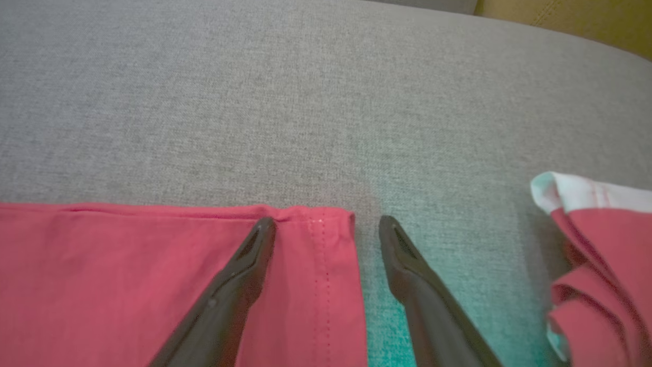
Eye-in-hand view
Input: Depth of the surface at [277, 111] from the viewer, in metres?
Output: Around 0.127 m.
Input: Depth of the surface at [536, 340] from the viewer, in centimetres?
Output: About 9.4 cm.
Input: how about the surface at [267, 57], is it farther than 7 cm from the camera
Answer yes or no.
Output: Yes
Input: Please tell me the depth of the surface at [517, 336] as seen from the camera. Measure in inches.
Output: Roughly 3.7 in.
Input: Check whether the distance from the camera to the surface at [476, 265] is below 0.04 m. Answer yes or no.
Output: No
